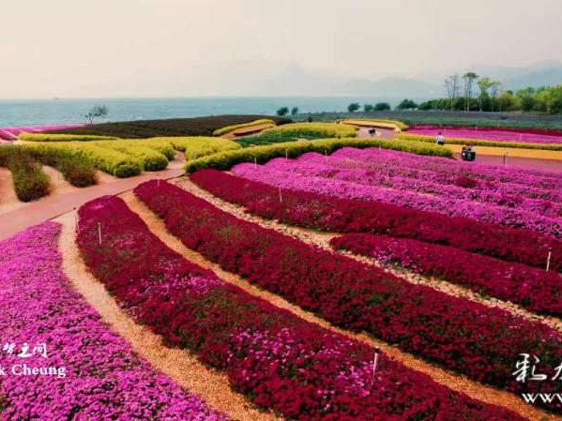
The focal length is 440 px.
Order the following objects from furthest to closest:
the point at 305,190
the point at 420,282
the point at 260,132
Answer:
the point at 260,132 > the point at 305,190 > the point at 420,282

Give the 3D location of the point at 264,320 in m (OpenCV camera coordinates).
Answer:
(-0.35, 2.31, 9.28)

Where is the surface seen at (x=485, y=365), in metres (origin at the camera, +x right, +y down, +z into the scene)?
(3.86, 2.92, 8.25)

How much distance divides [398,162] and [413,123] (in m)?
35.1

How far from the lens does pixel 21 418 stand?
7093 mm

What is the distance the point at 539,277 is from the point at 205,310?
8.28 m

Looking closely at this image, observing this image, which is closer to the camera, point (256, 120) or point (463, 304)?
point (463, 304)

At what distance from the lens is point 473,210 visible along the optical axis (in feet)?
54.4

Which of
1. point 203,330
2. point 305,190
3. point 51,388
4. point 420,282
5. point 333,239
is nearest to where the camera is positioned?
point 51,388

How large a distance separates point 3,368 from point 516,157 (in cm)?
3409

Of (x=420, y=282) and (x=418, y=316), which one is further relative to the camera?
(x=420, y=282)

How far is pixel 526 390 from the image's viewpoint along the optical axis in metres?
7.72

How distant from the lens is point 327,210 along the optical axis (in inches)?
664

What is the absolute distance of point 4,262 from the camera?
526 inches

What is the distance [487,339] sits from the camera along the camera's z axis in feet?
27.9

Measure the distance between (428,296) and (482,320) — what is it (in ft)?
4.32

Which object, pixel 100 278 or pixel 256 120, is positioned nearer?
pixel 100 278

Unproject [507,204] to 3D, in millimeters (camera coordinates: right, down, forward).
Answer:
(9161, -229, 17678)

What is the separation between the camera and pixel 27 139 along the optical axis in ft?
124

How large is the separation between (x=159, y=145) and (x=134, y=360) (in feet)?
84.6

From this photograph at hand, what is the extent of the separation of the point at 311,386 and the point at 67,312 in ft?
20.0

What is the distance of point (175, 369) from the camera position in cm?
866

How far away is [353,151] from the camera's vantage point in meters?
31.2
